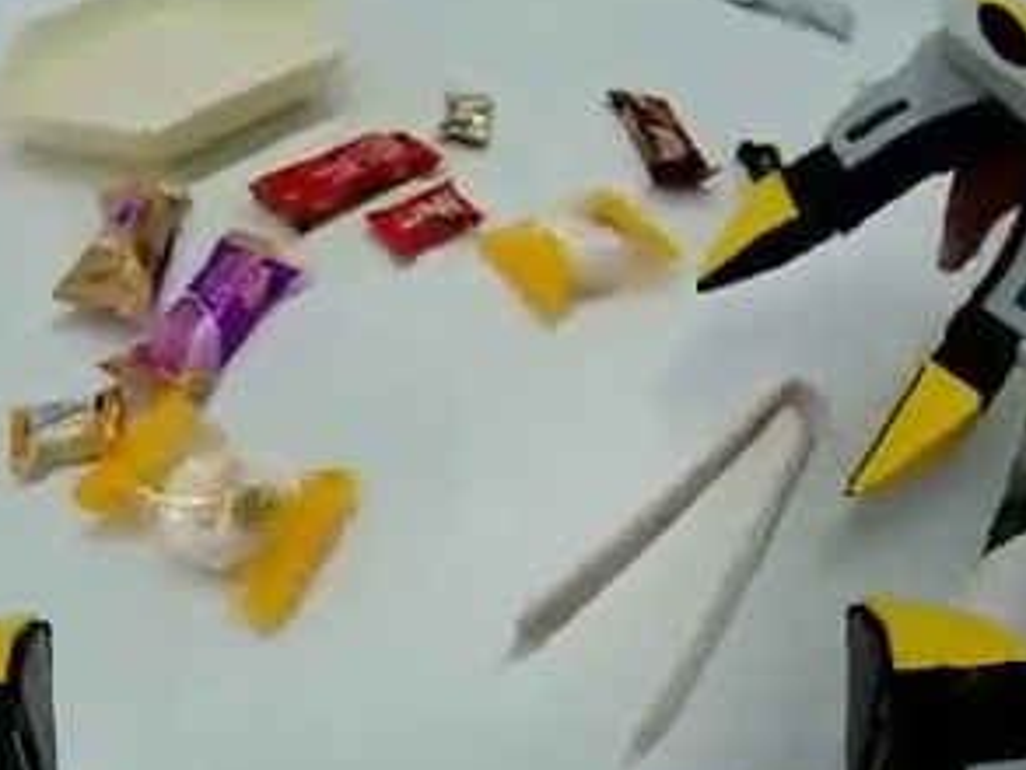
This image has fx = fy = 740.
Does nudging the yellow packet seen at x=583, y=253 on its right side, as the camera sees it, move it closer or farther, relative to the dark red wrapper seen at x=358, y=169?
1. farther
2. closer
2
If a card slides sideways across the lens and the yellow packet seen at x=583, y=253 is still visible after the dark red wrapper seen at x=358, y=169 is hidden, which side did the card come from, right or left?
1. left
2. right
1
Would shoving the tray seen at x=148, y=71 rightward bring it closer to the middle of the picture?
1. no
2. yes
2
